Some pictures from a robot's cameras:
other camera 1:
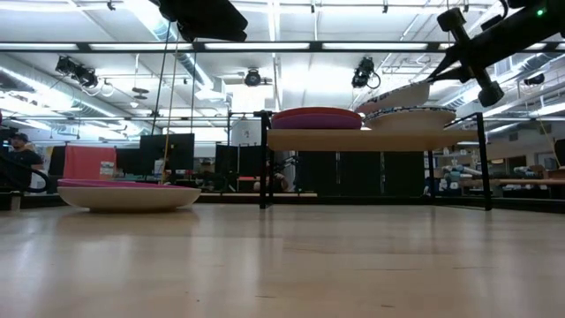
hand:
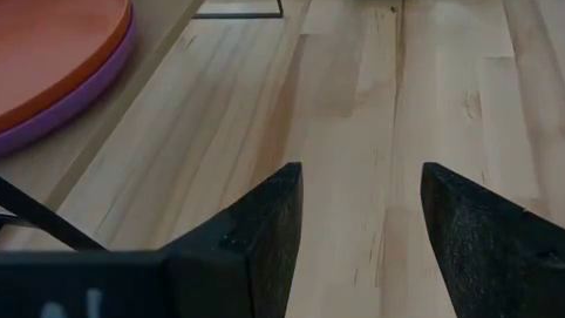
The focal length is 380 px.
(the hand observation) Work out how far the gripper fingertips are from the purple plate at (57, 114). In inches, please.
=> 8.9 in
